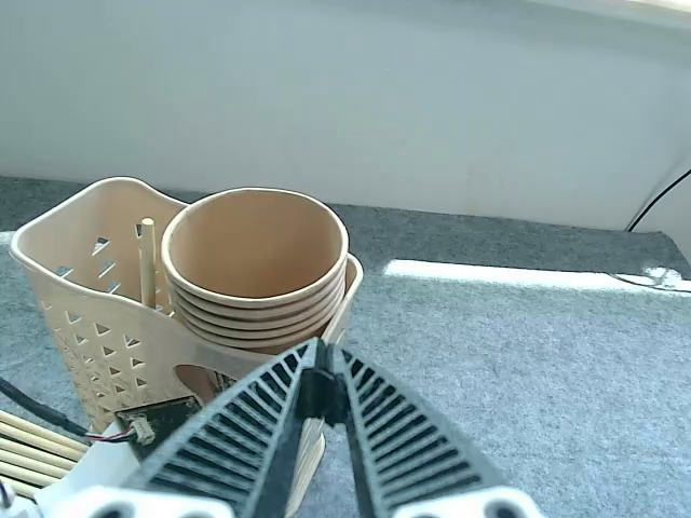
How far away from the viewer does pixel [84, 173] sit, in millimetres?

around 519 millimetres

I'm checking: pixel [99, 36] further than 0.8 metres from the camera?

no

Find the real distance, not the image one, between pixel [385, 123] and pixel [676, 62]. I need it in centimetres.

around 29.1 centimetres

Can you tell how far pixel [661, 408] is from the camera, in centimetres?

around 39.7 centimetres

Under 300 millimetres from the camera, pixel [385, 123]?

no

